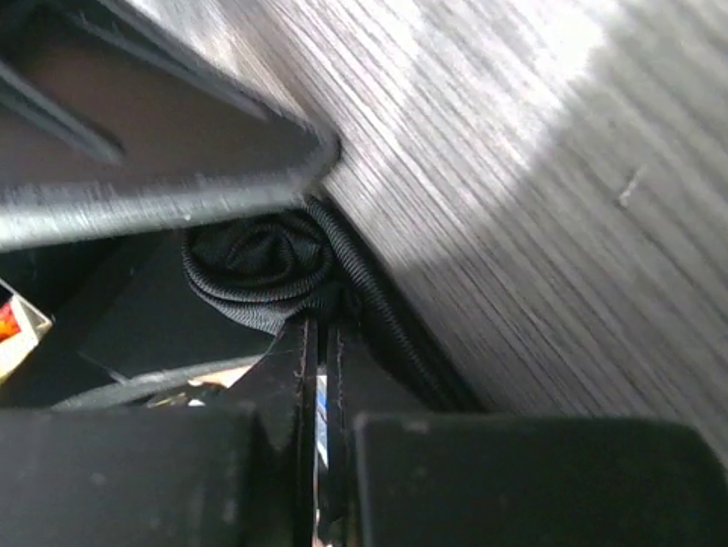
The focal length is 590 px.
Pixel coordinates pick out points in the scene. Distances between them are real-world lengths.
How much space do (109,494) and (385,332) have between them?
0.094 meters

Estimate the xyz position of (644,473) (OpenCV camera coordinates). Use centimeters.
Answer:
(1.6, 1.1, 3.4)

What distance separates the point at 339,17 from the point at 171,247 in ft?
0.312

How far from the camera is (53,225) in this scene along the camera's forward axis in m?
0.096

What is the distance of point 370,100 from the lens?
0.275ft

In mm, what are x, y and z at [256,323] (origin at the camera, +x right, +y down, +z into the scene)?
(-25, 11, 135)

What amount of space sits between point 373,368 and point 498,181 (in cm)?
4.7

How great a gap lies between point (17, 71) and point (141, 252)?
73 mm

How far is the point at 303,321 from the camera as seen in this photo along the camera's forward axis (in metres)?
0.133

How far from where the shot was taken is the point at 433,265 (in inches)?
3.84

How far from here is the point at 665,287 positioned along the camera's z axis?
0.053 m

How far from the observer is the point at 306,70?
100 mm

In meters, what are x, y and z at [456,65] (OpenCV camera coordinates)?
(0.010, -0.022, 0.062)

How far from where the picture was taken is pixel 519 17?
50mm

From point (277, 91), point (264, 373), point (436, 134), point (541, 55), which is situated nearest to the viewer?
point (541, 55)

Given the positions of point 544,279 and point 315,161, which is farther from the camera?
point 315,161

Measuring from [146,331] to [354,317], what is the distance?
5.6 centimetres

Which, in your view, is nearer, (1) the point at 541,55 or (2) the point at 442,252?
(1) the point at 541,55

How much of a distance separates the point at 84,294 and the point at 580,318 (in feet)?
0.487

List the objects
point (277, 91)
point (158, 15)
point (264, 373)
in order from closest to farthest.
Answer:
point (264, 373) → point (277, 91) → point (158, 15)

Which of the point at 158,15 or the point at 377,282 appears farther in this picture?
the point at 158,15

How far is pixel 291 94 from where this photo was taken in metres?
0.113

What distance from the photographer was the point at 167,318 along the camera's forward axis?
14.7 cm
